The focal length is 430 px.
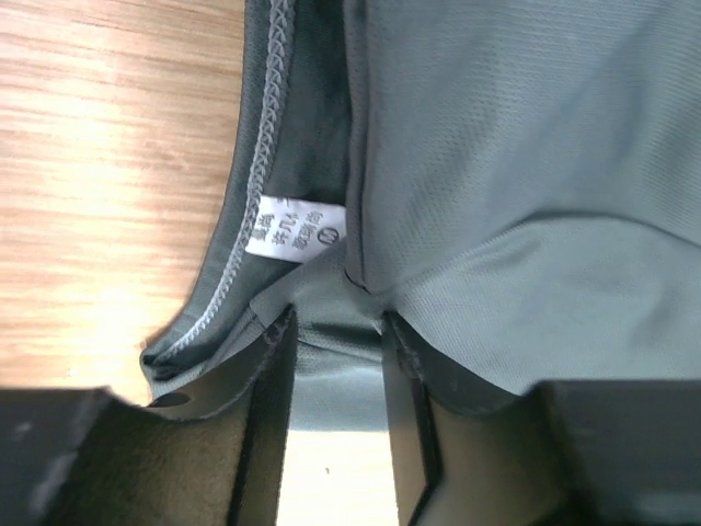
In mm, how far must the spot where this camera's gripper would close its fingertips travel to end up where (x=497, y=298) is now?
56

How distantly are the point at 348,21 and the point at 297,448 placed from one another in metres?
0.19

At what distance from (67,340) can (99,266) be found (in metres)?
0.04

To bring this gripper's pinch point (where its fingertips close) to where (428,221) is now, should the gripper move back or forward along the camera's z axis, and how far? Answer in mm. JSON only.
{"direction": "back", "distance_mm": 24}

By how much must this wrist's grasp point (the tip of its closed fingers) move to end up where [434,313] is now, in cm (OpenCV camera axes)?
(3.3, -0.1, 0.5)

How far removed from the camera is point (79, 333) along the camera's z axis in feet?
0.47

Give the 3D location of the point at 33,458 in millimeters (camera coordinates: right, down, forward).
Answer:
(-23, 14, 30)

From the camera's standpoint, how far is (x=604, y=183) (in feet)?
0.44

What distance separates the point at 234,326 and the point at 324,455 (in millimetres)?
113

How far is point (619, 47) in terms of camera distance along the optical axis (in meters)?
0.11

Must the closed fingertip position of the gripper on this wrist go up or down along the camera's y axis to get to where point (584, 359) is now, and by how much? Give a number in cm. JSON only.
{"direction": "down", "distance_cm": 2.2}

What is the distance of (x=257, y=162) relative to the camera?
11.3 cm

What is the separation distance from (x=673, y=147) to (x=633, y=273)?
0.05 metres

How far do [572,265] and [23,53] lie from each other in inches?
6.55

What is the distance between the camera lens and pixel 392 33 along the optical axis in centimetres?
9.7

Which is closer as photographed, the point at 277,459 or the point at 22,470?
the point at 22,470

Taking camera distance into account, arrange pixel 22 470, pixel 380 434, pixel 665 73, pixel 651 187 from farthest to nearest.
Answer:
pixel 380 434 → pixel 651 187 → pixel 665 73 → pixel 22 470

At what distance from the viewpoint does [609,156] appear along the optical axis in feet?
0.42

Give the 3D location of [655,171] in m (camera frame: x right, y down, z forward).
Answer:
(0.095, -0.029, 0.132)

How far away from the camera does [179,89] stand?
0.10m

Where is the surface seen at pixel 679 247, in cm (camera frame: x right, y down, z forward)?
(11.8, -0.7, 15.3)

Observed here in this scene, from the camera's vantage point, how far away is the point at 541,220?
0.451 feet

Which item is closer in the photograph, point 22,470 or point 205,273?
point 22,470

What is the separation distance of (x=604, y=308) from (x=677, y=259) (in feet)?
0.10

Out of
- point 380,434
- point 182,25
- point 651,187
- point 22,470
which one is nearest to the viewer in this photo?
point 22,470

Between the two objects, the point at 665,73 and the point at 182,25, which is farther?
the point at 665,73

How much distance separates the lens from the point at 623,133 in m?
0.12
